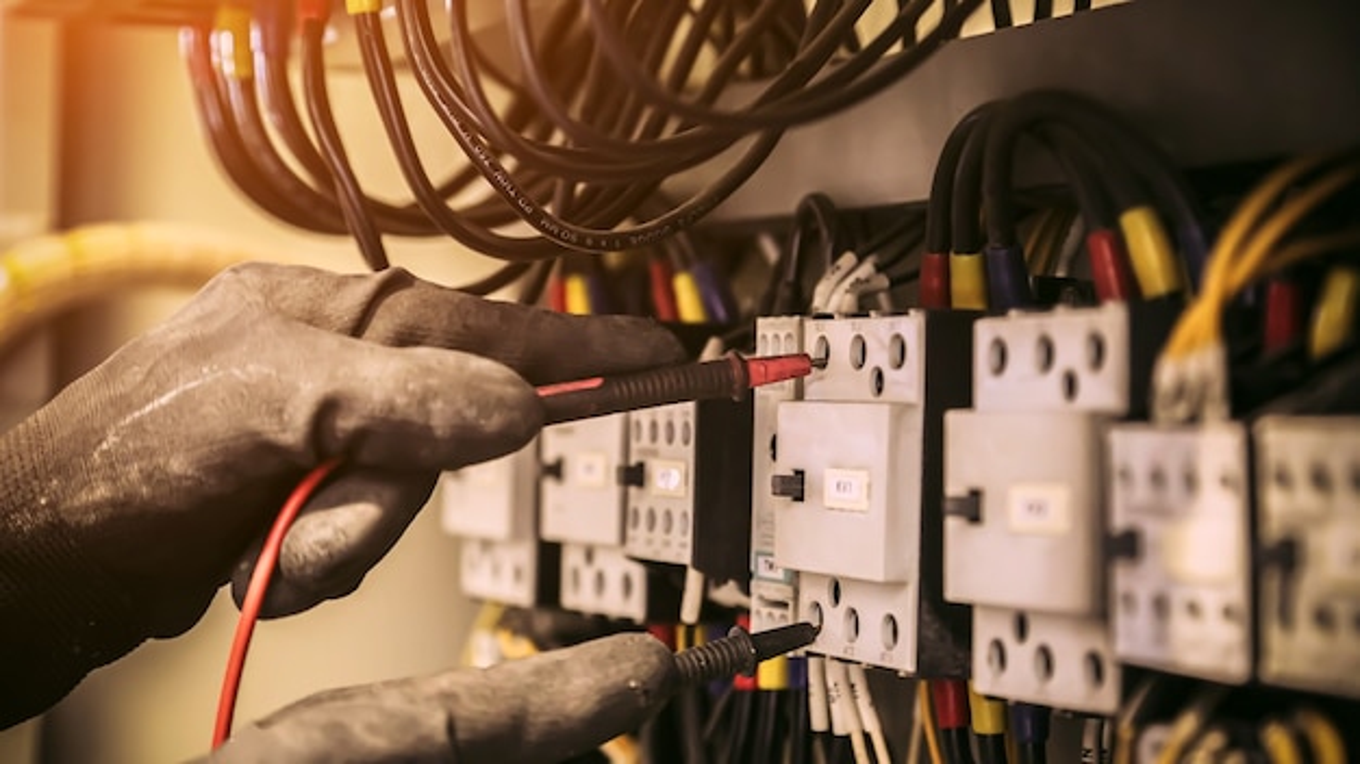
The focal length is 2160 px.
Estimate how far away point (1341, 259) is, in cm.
62.9
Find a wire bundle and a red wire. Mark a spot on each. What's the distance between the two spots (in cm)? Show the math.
Wire bundle: pixel (1098, 187), depth ~ 68.3 cm
Red wire: pixel (259, 597), depth ~ 66.3 cm
Difference across the image ~ 29.1 cm
Depth difference = 68.3 - 66.3 = 2.0 cm
Straight-line distance = sqrt(difference across the image**2 + depth difference**2) = sqrt(29.1**2 + 2.0**2) = 29.2 cm
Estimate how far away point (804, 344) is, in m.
0.755
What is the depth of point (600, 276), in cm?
94.5
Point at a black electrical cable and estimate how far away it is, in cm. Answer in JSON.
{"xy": [337, 148], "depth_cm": 78.7}
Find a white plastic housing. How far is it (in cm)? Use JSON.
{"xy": [854, 489], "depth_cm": 72.1}
